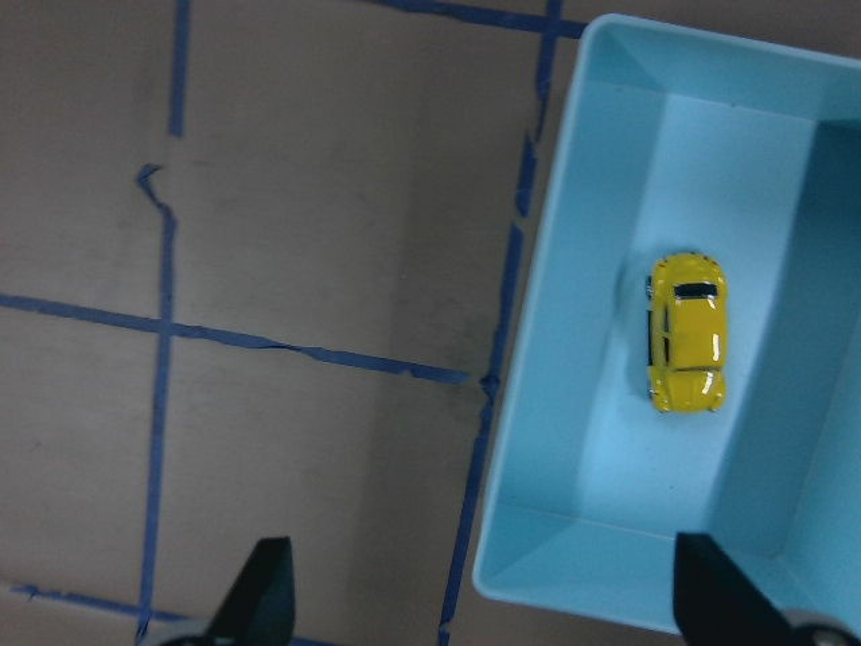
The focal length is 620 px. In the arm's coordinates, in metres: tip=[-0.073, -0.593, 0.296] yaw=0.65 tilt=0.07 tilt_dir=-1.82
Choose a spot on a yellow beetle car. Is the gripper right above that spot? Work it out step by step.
Yellow beetle car: at (686, 285)
Spot straight below the gripper: (474, 351)
Offset right in the picture ≈ 0.131 m
Offset up in the picture ≈ 0.047 m
Picture right, in the arm's axes = (cos(yaw), sin(yaw)) = (cos(0.65), sin(0.65)) = (0.796, 0.605)
Picture up, in the arm's axes = (-sin(yaw), cos(yaw)) = (-0.605, 0.796)
Move = offset right · picture right + offset up · picture up = 0.131 · (0.796, 0.605) + 0.047 · (-0.605, 0.796) = (0.076, 0.117) m
Goal = tip + move = (-0.073, -0.593) + (0.076, 0.117) = (0.003, -0.476) m
Length of the move = √(0.076² + 0.117²) = 0.140 m
Lined up (within 0.02 m)? 0.140 ≥ 0.02, so no
